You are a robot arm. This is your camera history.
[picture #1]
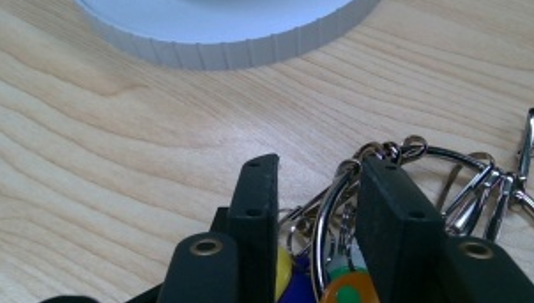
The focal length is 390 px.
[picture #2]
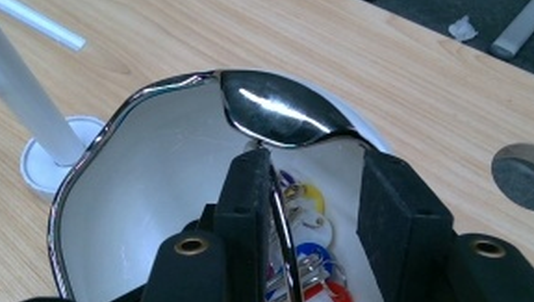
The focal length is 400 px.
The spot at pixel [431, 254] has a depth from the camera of 7.1 cm.
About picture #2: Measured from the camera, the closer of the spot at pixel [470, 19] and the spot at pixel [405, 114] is the spot at pixel [405, 114].
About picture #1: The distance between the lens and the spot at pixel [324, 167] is 14.1 cm.
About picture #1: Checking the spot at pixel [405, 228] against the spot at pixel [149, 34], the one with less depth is the spot at pixel [405, 228].
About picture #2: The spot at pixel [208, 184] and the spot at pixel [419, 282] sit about 14.0 cm from each other.
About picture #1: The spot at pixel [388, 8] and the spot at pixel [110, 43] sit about 12.8 cm from each other.
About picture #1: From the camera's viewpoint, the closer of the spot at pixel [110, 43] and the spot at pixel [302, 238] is the spot at pixel [302, 238].
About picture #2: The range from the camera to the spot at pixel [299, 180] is 20.6 cm.
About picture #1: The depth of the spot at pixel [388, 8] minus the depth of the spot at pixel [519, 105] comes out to 3.2 cm.
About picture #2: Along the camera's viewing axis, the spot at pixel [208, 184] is 20.1 cm out.
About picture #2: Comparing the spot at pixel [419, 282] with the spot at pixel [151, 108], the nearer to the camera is the spot at pixel [419, 282].
